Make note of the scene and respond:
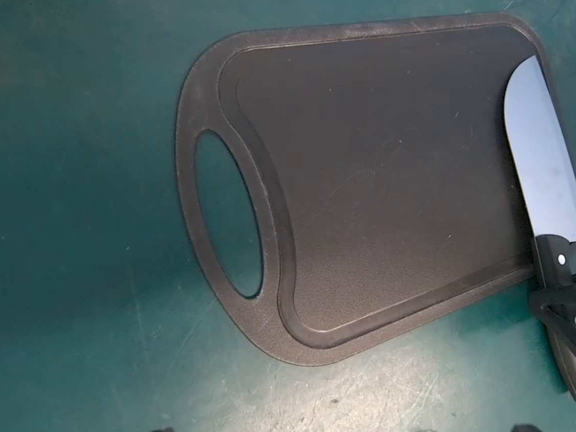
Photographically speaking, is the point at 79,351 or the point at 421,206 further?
the point at 421,206

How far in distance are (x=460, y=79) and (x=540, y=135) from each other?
81 mm

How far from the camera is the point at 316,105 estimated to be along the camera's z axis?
22.8 centimetres

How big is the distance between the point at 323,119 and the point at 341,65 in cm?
3.9

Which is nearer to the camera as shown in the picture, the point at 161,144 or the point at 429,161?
the point at 161,144

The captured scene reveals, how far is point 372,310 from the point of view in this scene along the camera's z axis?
0.221 metres

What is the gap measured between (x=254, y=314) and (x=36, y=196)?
0.125m

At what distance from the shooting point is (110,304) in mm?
200

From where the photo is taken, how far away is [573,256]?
25.0 cm

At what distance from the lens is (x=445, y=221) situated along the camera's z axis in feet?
0.774

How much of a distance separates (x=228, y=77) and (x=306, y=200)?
8.4 cm

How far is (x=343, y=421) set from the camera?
212 mm

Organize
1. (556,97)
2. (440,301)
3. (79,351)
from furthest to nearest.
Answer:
(556,97), (440,301), (79,351)

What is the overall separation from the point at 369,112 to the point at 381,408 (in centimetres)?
18.8

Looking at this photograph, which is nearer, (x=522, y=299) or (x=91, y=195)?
(x=91, y=195)

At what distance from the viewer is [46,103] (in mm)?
205

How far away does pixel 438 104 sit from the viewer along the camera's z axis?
0.243 m

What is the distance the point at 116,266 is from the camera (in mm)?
202

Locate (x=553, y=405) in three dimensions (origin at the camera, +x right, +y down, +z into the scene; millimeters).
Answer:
(214, 143, 238)

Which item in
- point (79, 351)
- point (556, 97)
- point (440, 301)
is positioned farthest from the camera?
point (556, 97)

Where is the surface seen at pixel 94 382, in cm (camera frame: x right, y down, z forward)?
(-9.8, 8.2, 19.6)

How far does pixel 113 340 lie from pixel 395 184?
18.9 centimetres

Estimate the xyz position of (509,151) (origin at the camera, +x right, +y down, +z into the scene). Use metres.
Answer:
(0.179, -0.049, 0.250)
